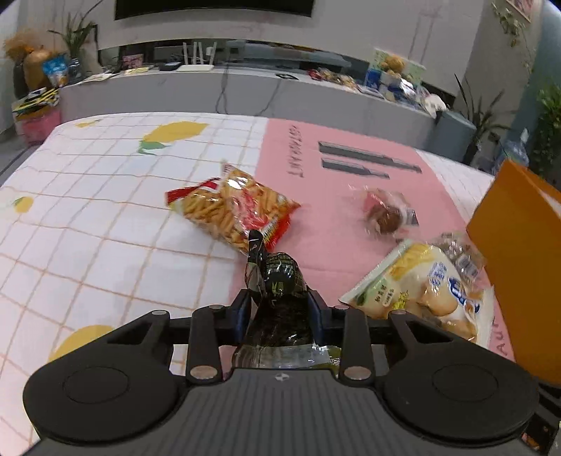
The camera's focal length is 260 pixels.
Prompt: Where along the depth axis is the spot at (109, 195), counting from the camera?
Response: It's about 229 mm away.

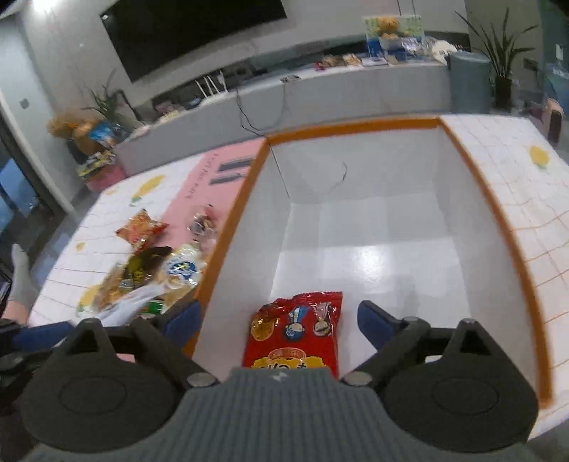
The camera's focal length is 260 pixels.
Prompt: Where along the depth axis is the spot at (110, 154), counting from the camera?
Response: It's about 1683 mm away.

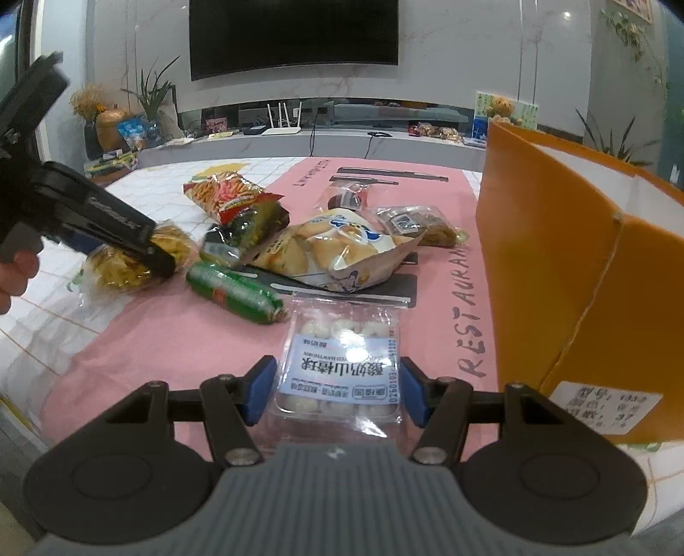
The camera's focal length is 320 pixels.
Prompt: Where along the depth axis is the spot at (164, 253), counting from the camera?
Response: It's about 202 mm away.

